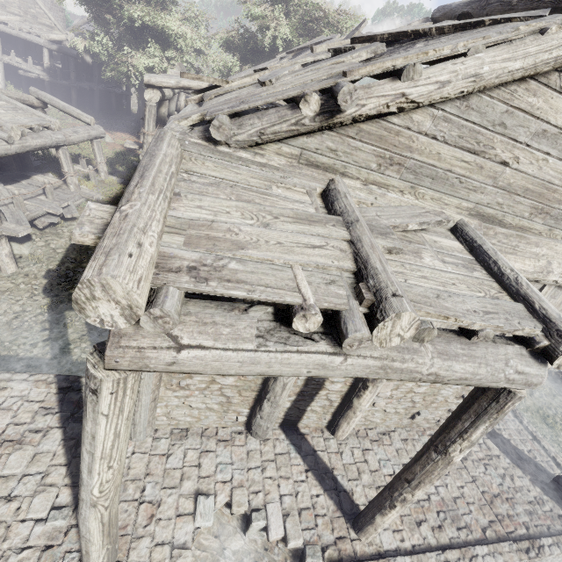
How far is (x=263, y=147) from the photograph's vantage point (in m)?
3.55

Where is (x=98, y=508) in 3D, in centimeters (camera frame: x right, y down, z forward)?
(-206, 258, 318)

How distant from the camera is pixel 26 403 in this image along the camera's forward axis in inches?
229

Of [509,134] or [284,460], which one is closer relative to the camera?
[509,134]

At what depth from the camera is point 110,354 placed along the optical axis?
1.97 metres

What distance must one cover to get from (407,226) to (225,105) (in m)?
2.80

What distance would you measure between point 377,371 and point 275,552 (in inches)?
207

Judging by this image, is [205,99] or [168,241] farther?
[205,99]

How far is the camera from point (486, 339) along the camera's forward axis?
297 centimetres

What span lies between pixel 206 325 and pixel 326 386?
4915mm

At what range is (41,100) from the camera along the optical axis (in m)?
12.3

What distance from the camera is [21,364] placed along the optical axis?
24.7ft

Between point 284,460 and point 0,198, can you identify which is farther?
point 0,198

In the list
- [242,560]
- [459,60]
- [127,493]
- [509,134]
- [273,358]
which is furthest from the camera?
[242,560]

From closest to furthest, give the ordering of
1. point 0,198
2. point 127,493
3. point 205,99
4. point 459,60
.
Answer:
point 459,60
point 205,99
point 127,493
point 0,198

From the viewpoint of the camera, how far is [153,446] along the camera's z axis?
19.2 ft

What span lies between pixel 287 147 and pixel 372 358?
273 centimetres

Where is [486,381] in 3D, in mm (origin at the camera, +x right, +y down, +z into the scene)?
(2198, 1078, 3012)

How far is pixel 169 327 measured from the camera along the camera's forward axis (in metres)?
1.99

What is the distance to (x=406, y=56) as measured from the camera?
10.1ft

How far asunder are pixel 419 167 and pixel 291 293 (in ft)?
9.85

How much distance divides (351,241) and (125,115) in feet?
120

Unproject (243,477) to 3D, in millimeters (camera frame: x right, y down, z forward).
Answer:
(-778, 4090, 5855)
